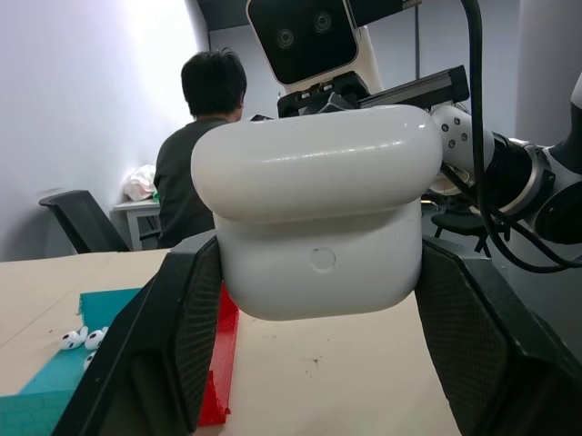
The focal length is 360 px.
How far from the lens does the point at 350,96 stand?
169 millimetres

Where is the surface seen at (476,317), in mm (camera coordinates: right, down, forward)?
(34, 17, 64)

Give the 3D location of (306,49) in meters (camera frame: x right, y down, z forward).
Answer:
(0.008, -0.079, 0.163)

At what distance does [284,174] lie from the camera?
7.4cm

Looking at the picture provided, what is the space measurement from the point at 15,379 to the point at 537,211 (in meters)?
0.451

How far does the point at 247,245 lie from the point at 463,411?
0.056 meters

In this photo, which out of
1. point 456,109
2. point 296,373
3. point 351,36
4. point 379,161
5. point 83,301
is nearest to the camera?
point 379,161

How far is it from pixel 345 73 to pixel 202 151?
117 mm

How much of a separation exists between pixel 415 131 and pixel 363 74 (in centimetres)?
12.0

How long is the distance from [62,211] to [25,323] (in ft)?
2.468

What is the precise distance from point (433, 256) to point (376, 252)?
0.53 inches

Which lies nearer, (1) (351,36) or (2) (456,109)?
(1) (351,36)

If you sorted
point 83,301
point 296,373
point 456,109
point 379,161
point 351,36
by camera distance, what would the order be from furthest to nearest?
point 83,301 > point 296,373 > point 456,109 > point 351,36 > point 379,161

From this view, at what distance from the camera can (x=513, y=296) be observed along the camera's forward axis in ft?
0.210

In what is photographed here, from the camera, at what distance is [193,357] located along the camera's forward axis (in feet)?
0.226

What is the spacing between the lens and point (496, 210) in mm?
262

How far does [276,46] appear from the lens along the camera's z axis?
16.5 centimetres

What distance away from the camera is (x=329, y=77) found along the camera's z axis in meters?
0.175

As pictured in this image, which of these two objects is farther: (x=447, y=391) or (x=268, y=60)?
(x=268, y=60)

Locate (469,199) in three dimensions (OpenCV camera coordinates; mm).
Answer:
(128, -16, 253)

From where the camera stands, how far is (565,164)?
0.843 feet

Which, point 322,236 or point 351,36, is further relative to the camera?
point 351,36

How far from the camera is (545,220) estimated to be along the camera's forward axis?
0.265 meters
